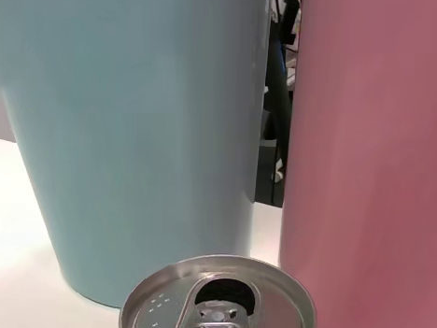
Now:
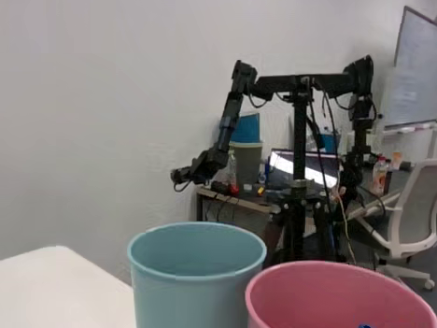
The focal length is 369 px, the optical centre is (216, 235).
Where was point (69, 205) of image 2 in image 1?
out of view
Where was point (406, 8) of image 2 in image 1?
out of view
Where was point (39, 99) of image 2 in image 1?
out of view
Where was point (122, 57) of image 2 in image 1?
out of view
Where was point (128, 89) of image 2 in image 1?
out of view
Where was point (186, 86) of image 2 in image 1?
out of view
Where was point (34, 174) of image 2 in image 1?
out of view
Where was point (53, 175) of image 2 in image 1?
out of view
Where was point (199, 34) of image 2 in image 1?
out of view
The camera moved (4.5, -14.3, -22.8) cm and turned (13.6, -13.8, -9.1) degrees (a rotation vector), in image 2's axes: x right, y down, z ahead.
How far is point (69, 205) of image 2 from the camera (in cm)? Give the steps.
In image 1: out of view, so can't triangulate
Depth ≈ 150.2 cm
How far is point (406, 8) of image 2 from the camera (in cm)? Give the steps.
In image 1: out of view, so can't triangulate
Depth ≈ 276.8 cm
